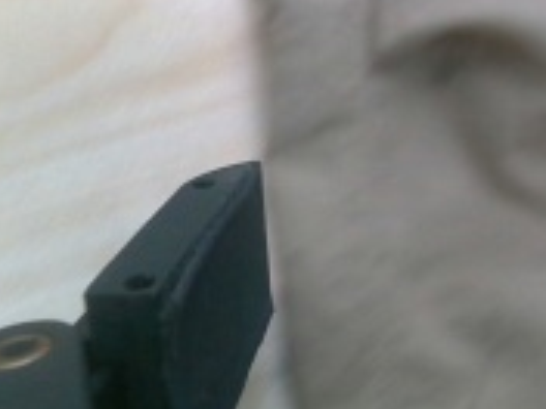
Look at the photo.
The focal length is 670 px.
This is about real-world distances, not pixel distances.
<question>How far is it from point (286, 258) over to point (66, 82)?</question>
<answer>6.5 cm</answer>
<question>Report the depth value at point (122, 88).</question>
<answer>15.0 cm</answer>
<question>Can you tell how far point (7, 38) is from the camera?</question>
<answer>15.3 cm</answer>
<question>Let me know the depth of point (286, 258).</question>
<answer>11.9 cm</answer>
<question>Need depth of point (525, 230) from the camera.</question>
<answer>13.6 cm</answer>
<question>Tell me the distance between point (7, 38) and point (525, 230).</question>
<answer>11.7 cm</answer>
